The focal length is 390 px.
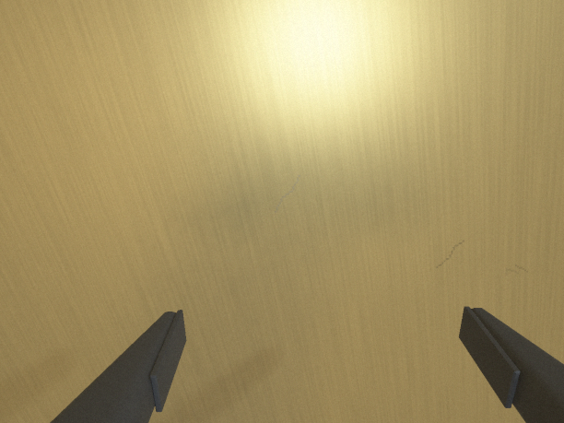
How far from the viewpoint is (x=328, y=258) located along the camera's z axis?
134 millimetres

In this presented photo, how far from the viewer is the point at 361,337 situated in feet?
0.48

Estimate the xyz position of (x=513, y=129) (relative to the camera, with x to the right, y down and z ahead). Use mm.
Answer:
(70, -25, 117)

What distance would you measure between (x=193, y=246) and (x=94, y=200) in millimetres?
35

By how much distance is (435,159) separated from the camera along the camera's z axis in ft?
0.40

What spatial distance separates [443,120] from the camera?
0.12 meters

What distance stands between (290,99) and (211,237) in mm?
52

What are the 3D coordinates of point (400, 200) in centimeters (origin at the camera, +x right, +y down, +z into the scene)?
(3.8, -0.4, 12.6)

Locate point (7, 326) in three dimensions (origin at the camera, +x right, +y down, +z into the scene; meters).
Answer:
(-0.103, 0.043, 0.144)

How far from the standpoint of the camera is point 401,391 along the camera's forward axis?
0.16 metres

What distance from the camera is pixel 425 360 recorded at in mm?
150

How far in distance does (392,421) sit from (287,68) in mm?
146

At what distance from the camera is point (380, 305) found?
0.462 ft

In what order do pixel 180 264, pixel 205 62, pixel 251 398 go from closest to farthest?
pixel 205 62
pixel 180 264
pixel 251 398

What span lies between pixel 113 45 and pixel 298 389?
13.8 cm

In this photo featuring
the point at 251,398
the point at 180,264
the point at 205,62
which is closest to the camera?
the point at 205,62

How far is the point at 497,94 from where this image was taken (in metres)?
0.11

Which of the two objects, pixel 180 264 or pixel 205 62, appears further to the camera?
pixel 180 264

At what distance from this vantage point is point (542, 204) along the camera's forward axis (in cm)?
12.6

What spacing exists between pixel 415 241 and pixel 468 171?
0.03 m

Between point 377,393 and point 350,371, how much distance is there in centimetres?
1.6
